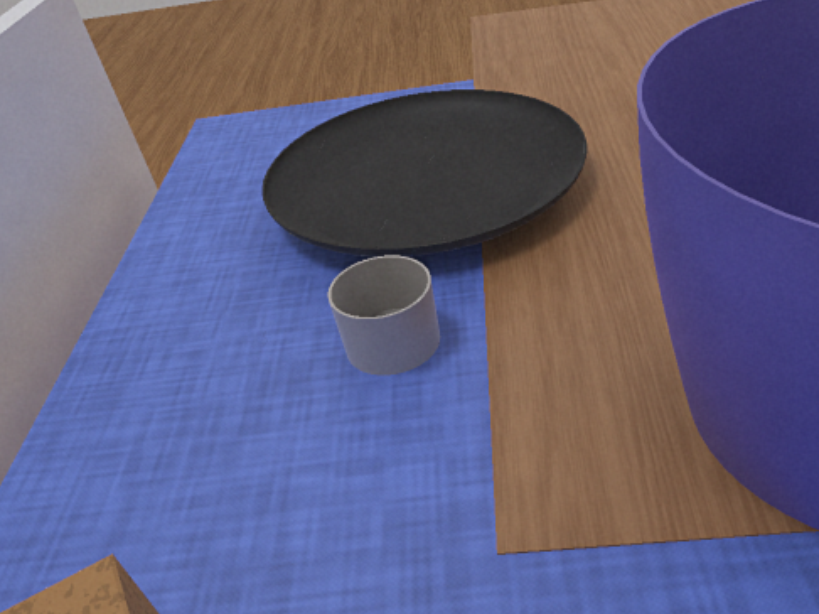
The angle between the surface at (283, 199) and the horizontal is 31°.
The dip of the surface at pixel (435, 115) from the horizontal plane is 26°.
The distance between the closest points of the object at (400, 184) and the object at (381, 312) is 2.6 cm.
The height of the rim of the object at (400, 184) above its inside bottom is 1.6 cm.
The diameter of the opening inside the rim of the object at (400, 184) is 20.0 cm.
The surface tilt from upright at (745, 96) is 8°.
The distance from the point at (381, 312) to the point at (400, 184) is 12.8 cm.
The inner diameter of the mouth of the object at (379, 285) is 4.5 cm.
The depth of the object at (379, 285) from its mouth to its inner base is 3.1 cm.
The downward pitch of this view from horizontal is 37°.
